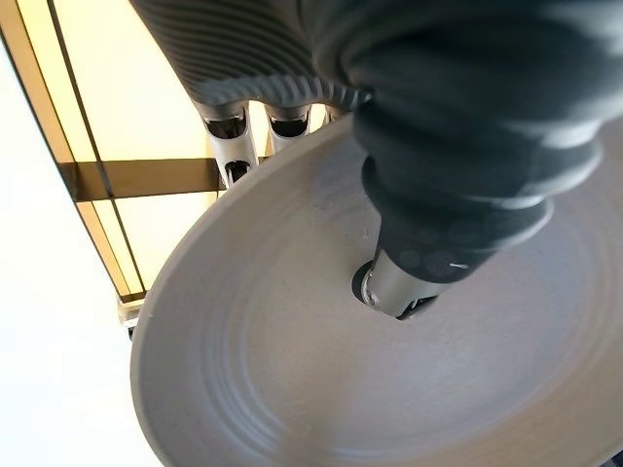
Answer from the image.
Q1. Can you tell how far the surface at (604, 147) is from the camera?
A1. around 107 millimetres

Q2. The surface at (404, 235) is how far from the camera?
A2. around 73 millimetres

Q3. Which of these is closer to the viewer: the surface at (367, 263) or the surface at (603, 424)?
A3. the surface at (367, 263)

Q4. What is the direct line distance between the surface at (404, 235) and the surface at (419, 338)?
A4. around 99 millimetres

Q5. Which has the larger distance to the camera, the surface at (260, 200) or the surface at (419, 338)?
A5. the surface at (419, 338)

Q6. Depth of the surface at (475, 421) from the viewer?
A6. around 174 millimetres

